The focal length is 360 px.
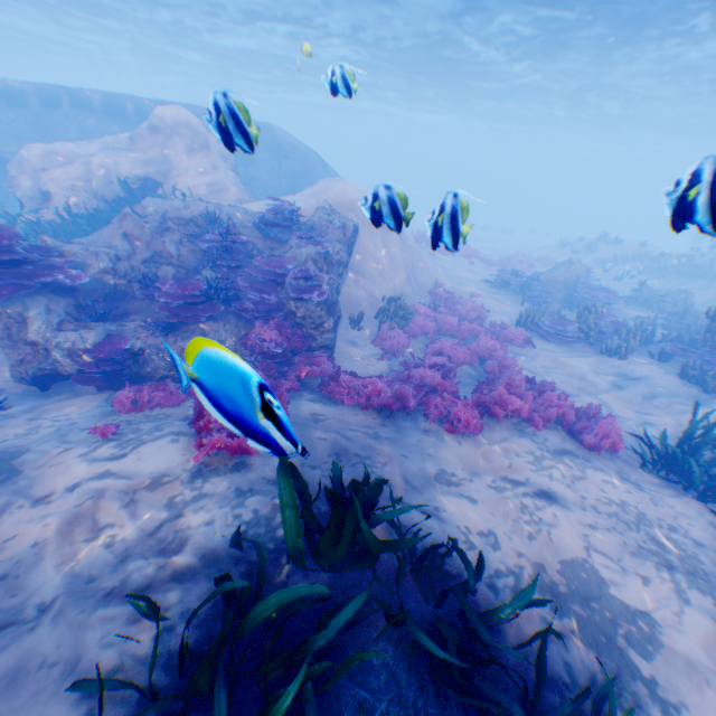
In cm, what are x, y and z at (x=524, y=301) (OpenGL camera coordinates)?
(731, 248, -1574)

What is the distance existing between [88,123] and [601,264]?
32.4 meters

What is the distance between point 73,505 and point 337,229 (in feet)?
30.9

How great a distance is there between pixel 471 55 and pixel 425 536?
107 feet

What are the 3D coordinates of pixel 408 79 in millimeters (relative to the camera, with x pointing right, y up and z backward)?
(4728, 25821, -33250)

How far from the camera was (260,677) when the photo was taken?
2.61m

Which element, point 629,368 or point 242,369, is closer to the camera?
point 242,369

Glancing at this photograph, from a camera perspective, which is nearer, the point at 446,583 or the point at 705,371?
the point at 446,583

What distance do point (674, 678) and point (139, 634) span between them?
193 inches

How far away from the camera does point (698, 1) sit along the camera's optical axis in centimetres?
1565

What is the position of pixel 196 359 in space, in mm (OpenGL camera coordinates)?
(-592, -6, -1311)

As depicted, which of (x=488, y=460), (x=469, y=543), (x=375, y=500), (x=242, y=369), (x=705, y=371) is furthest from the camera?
(x=705, y=371)

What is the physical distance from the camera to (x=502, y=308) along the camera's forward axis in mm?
15398

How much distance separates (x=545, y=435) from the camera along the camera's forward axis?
6914 millimetres

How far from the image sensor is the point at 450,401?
261 inches

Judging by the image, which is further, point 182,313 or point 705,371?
point 705,371

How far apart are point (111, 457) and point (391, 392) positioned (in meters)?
4.47

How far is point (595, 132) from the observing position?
46.9 meters

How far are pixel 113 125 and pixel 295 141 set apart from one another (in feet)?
31.6

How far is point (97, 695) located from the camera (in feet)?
7.94

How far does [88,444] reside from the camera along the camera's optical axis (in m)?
4.79

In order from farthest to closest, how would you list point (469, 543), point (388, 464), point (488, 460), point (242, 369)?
point (488, 460)
point (388, 464)
point (469, 543)
point (242, 369)

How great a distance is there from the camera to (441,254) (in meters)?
20.4
